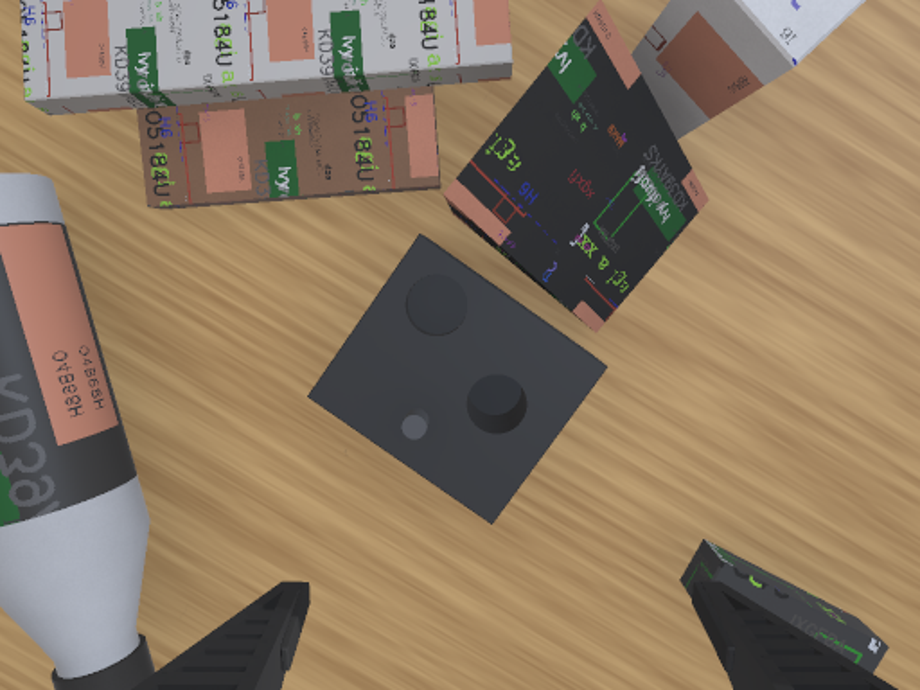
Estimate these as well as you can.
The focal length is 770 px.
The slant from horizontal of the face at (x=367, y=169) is 0 degrees.
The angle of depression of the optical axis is 84 degrees.
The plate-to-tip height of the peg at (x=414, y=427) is 10 mm.
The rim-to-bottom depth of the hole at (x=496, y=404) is 30 mm.
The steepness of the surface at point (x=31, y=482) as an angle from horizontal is 23 degrees.
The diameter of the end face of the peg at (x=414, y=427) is 7 mm.
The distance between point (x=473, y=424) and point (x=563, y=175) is 79 mm.
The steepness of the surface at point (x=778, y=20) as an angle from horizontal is 0 degrees.
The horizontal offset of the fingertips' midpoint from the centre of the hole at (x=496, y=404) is 28 mm.
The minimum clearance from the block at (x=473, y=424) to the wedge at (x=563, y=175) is 7 mm.
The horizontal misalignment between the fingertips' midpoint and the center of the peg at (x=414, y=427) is 33 mm.
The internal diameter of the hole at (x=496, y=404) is 19 mm.
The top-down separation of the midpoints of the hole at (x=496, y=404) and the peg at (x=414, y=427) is 25 mm.
